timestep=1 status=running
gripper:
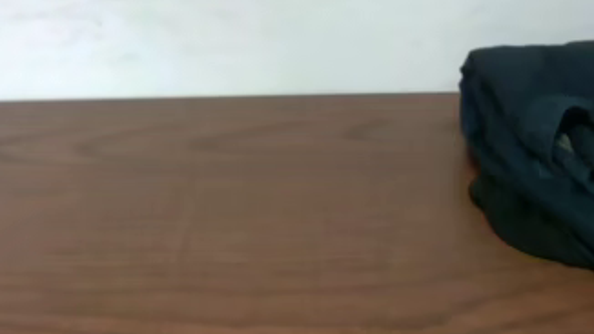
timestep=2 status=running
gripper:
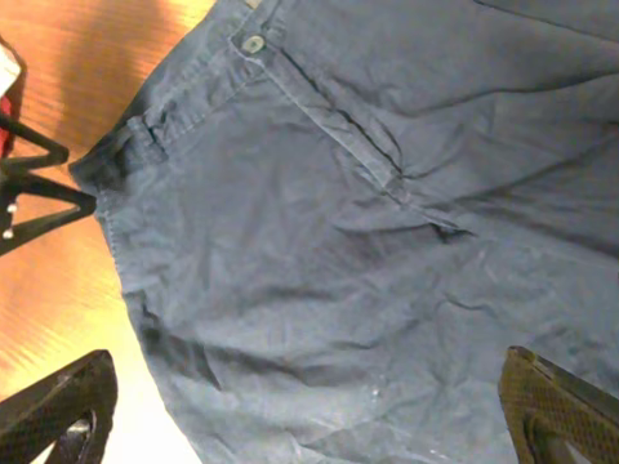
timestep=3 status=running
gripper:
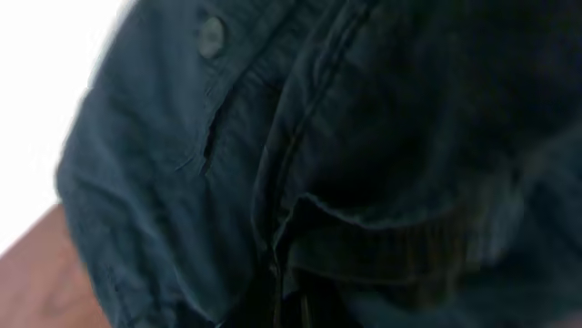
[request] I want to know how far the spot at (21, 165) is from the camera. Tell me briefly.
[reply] 0.28 meters or so.
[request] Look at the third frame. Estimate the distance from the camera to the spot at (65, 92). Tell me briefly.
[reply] Roughly 0.25 meters.
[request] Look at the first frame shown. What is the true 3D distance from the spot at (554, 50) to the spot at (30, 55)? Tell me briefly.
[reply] Looks like 0.50 meters.
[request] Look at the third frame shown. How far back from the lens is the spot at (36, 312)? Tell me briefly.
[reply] Around 0.33 meters.
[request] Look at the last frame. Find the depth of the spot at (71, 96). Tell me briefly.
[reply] The depth is 0.25 meters.
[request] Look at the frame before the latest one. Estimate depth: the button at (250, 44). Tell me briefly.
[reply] It's about 0.34 meters away.
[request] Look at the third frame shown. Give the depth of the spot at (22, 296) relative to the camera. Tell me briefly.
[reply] It's 0.35 meters away.
